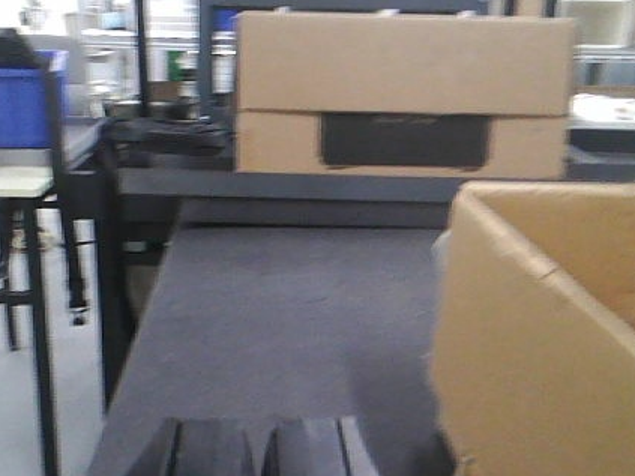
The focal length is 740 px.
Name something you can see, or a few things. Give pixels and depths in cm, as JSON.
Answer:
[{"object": "carton", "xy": [592, 407], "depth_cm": 34.7}]

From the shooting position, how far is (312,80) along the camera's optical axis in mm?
1054

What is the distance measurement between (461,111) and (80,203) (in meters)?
0.861

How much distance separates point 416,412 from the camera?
63.7 centimetres

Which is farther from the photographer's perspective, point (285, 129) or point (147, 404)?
point (285, 129)

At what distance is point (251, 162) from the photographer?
1.072 meters

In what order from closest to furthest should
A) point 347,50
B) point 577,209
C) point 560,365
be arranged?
1. point 560,365
2. point 577,209
3. point 347,50

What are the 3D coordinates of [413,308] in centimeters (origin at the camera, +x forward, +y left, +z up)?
(85.0, -10.8, -8.0)

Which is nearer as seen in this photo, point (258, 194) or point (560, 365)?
point (560, 365)

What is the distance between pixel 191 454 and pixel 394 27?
102.9cm

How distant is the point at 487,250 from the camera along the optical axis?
48.1 centimetres

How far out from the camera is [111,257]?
1.607m

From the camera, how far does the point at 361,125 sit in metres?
1.089

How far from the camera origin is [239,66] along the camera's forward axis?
1.021 meters

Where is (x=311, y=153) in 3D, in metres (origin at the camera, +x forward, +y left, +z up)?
(1.085, 0.009, 0.123)

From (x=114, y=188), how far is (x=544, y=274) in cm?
127.1

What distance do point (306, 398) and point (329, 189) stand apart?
0.498 meters

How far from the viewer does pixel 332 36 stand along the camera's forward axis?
104.6cm
